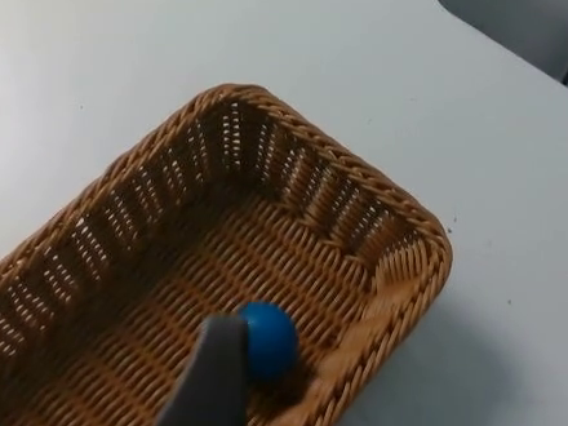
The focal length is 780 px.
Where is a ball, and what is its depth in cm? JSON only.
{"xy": [266, 340], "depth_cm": 45.3}
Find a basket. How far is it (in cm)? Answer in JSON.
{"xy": [320, 137], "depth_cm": 50.6}
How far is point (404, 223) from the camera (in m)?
0.484
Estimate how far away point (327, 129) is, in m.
0.594
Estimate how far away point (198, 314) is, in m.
0.499
